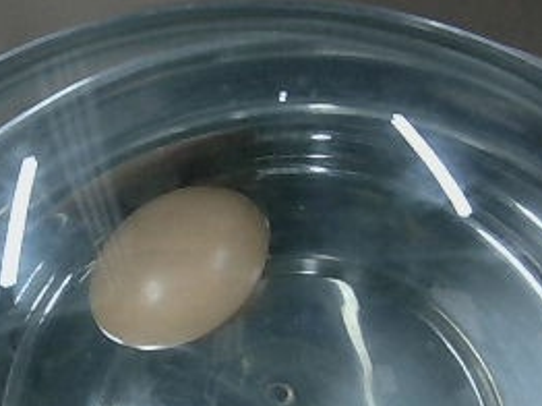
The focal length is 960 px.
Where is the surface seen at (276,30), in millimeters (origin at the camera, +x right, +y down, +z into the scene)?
(1, -36, 208)

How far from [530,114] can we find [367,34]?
0.127 feet

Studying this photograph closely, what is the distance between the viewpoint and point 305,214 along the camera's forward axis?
0.267 meters

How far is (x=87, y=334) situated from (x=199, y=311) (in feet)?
0.114

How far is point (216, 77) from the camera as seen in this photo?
0.218 meters

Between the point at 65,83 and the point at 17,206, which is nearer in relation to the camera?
the point at 65,83

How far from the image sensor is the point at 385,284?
0.925ft

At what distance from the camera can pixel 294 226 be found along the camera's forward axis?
0.893 ft

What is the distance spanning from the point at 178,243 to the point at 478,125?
90 millimetres

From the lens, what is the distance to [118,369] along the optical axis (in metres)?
0.293

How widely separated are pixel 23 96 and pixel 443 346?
0.148 metres

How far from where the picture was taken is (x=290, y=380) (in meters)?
0.294

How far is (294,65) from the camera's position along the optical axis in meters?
0.215

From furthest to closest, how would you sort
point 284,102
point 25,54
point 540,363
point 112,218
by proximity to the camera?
point 540,363 > point 112,218 > point 284,102 > point 25,54

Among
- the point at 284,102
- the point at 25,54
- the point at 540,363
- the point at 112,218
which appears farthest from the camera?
the point at 540,363

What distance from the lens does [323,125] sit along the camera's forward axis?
0.232 metres

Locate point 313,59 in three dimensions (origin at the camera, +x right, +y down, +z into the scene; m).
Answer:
(0.009, -0.031, 0.213)

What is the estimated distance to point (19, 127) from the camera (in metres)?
0.211

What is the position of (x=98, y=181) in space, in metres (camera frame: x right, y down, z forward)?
(-0.043, -0.005, 0.237)

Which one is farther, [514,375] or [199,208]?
[514,375]

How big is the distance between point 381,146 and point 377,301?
0.065 meters

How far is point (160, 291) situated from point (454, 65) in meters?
0.109

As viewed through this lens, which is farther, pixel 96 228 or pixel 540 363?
pixel 540 363
